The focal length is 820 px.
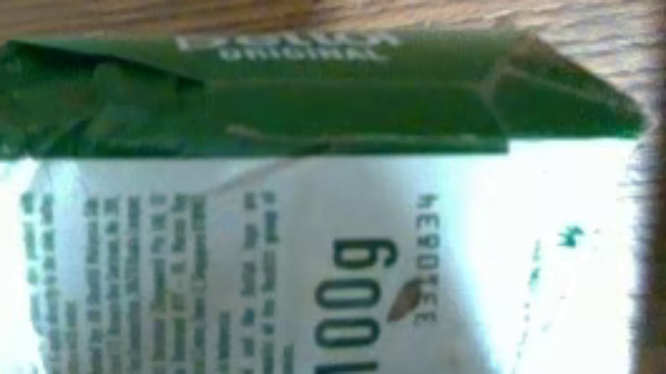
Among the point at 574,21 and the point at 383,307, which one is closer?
the point at 383,307

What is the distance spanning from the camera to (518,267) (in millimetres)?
64

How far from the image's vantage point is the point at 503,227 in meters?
0.06

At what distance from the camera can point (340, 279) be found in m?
0.06

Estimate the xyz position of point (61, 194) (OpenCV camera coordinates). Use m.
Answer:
(-0.019, 0.001, 0.056)

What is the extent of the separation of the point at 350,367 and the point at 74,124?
0.092 feet

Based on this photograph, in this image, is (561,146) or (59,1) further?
(59,1)

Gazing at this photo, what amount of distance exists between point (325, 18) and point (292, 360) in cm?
6.3

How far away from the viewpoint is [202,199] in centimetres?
5.8

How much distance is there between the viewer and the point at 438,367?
6.6cm

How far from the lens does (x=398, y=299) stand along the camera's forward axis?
0.207 feet

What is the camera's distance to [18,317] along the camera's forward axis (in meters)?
0.06

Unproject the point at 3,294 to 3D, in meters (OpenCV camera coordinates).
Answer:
(-0.024, 0.008, 0.058)

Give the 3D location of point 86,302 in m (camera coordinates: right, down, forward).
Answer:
(-0.018, 0.009, 0.059)

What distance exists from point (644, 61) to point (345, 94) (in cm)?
7.4

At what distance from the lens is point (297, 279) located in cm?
6.1

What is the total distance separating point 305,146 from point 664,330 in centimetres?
10.0

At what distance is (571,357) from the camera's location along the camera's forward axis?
0.14m

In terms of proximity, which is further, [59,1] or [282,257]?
[59,1]
